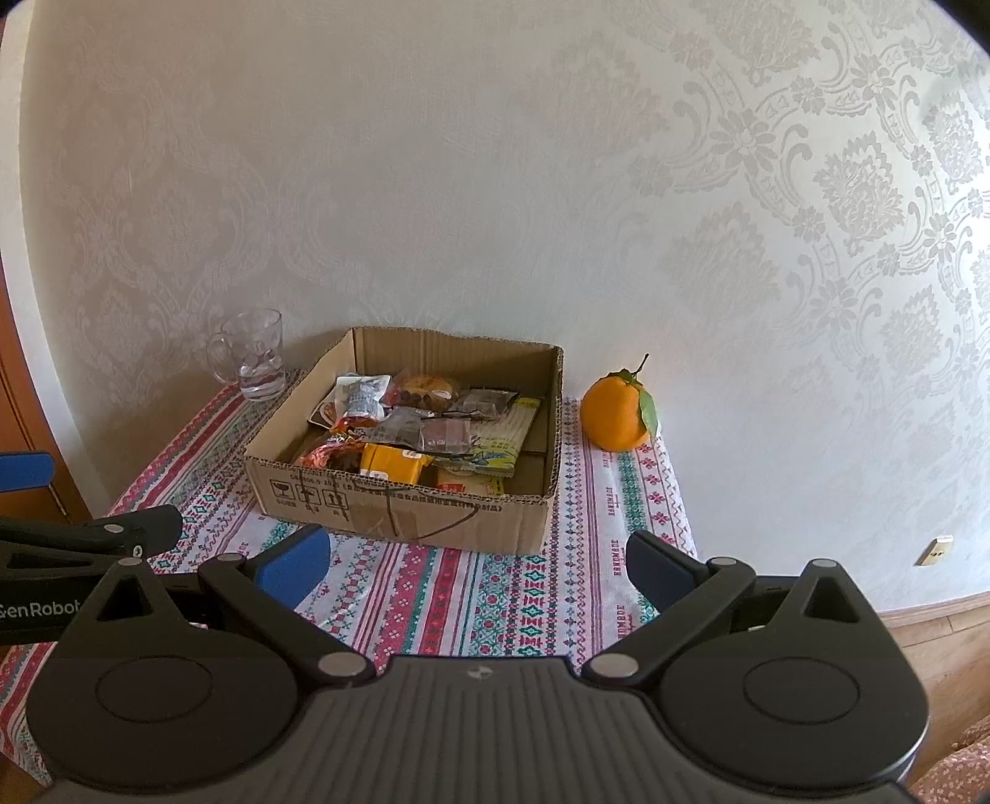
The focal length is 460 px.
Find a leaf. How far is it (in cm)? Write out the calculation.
Pixel: (648, 411)
Edge pixels: (642, 387), (654, 439)
Apparent size = sqrt((654 - 642)**2 + (439 - 387)**2) = 53 px
Real size ~ 5.5 cm
Distance = focal length * real size / apparent size = 460 * 5.5 / 53 = 47.7 cm
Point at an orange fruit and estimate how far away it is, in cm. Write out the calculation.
Pixel: (617, 406)
Edge pixels: (610, 373), (624, 451)
Apparent size = sqrt((624 - 610)**2 + (451 - 373)**2) = 79 px
Real size ~ 8.3 cm
Distance = focal length * real size / apparent size = 460 * 8.3 / 79 = 48.3 cm
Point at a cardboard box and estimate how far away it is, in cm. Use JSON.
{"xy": [365, 506], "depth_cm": 33.8}
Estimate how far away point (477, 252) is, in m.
0.480
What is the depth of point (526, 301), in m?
0.504
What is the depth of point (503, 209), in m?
0.450
